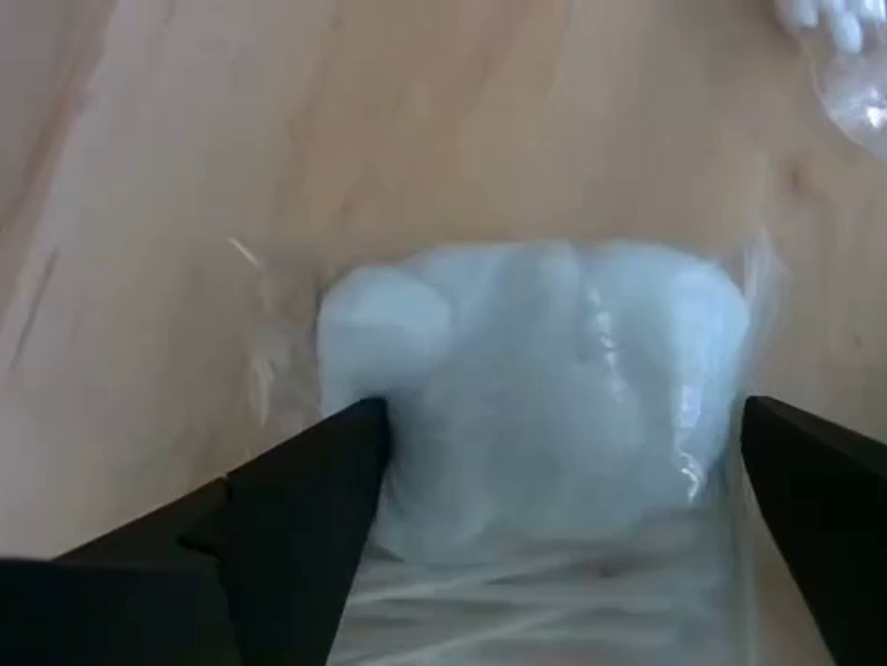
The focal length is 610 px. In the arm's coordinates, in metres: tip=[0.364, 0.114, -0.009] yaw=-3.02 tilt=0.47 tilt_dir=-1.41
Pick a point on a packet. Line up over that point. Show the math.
Packet: pixel (533, 400)
Where the gripper would land: (578, 433)
Error right in the image ≈ -0.008 m
Error up in the image ≈ 0.006 m
Image right, in the arm's axes = (cos(yaw), sin(yaw)) = (cos(-3.02), sin(-3.02)) = (-0.993, -0.121)
Image up, in the arm's axes = (-sin(yaw), cos(yaw)) = (0.121, -0.993)
Move = error right · image right + error up · image up = -0.008 · (-0.993, -0.121) + 0.006 · (0.121, -0.993) = (0.009, -0.005) m
Goal = tip + move = (0.364, 0.114) + (0.009, -0.005) = (0.373, 0.109) m
Length of the move = √(0.009² + (-0.005)²) = 0.010 m
Lined up to begin with (within 0.02 m)? 0.010 < 0.02, so yes
